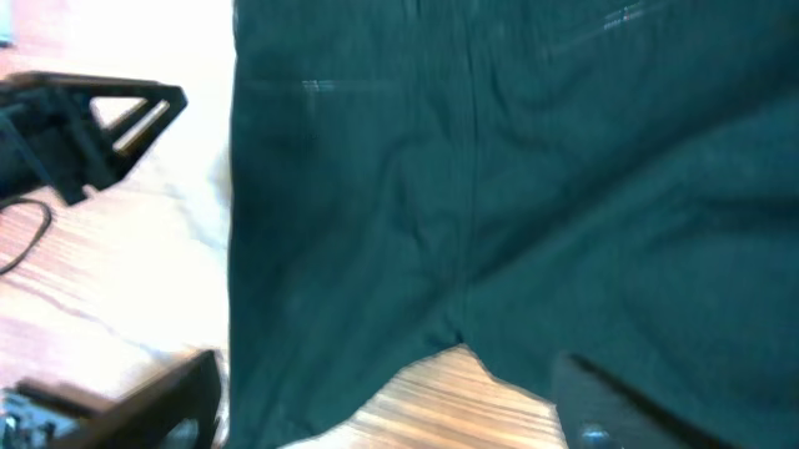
To line up with the fabric at (514, 160), the gripper must shift right.
The range from the camera to the fabric at (514, 160) is 30.6 cm.
